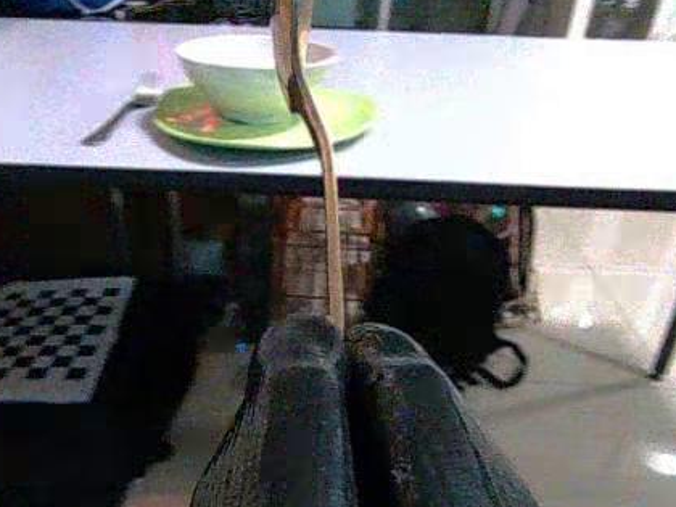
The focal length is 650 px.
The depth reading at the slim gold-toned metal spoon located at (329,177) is 0.129 m.
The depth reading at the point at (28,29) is 0.971 m.
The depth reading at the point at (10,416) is 0.877 m.
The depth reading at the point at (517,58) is 0.942 m.
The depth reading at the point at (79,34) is 0.942 m.
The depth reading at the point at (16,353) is 0.984 m.
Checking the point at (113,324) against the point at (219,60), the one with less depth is the point at (219,60).
